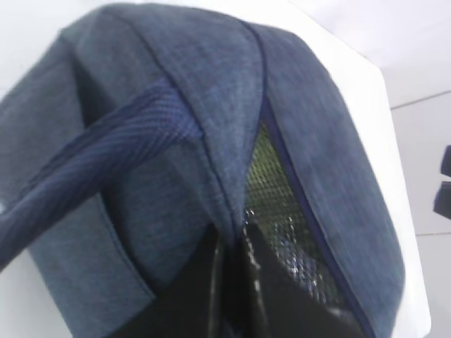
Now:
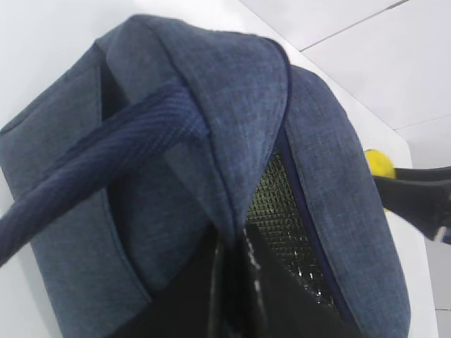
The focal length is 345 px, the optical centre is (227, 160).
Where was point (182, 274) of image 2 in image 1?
on the gripper
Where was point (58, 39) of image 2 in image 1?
out of view
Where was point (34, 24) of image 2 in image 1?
out of view
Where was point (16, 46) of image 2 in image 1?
out of view
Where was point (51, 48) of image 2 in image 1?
out of view
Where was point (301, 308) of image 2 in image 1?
on the gripper
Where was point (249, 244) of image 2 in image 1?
on the gripper
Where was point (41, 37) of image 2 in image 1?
out of view
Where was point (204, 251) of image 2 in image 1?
on the gripper
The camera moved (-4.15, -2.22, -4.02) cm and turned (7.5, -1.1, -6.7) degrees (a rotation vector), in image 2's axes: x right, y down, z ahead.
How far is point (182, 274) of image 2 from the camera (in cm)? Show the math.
Match in image 1: it moves with the camera, so can't triangulate
Depth by eye ~ 8.3 cm
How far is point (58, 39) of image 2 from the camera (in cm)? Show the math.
Match in image 1: out of view, so can't triangulate
Depth by eye ~ 21.9 cm
